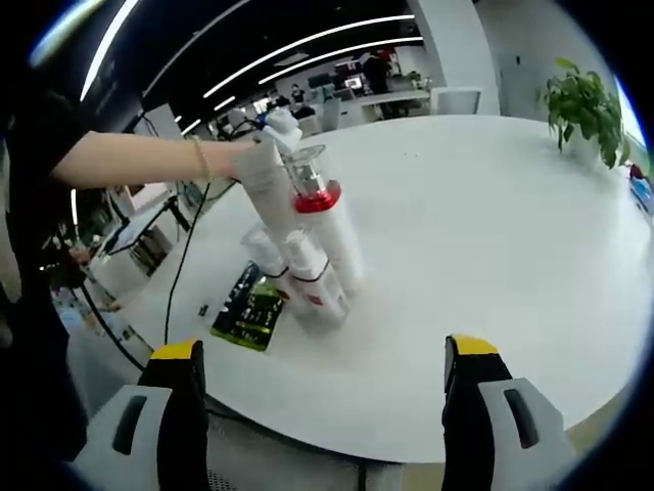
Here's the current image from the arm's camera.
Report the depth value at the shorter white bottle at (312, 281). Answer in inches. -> About 7.2 inches.
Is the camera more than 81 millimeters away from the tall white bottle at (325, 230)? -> Yes.
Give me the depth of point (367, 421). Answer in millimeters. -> About 141 millimeters.
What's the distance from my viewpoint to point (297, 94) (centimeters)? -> About 438.5 centimeters.
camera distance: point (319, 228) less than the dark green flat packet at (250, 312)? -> Yes.
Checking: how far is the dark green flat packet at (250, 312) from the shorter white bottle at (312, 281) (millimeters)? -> About 148 millimeters.
